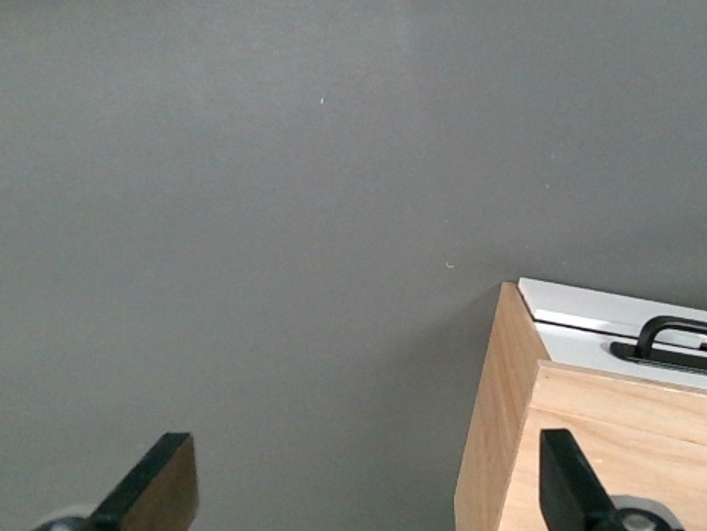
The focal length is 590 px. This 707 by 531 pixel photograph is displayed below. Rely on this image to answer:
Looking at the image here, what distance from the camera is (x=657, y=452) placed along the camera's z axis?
39.2 centimetres

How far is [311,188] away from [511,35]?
241 millimetres

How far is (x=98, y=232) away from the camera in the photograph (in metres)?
0.636

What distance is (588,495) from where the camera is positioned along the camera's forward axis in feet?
0.378

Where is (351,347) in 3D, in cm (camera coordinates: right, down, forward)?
(-0.1, 8.6, 63.0)

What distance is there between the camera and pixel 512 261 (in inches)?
23.04

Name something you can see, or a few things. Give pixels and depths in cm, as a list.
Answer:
- box [677, 484]: 39.6 cm

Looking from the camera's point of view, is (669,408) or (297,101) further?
(297,101)

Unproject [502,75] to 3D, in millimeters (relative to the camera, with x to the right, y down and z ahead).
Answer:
(141, -180, 545)

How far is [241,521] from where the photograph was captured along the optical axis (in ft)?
2.295

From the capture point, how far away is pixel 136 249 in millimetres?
635

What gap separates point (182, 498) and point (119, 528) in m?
0.031

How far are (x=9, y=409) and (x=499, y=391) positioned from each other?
1.798 ft

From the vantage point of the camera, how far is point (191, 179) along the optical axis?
60.9 centimetres

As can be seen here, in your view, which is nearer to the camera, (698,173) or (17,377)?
(698,173)

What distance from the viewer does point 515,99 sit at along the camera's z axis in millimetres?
548

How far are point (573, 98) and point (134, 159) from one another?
0.438m

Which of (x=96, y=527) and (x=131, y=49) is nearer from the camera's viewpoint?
(x=96, y=527)
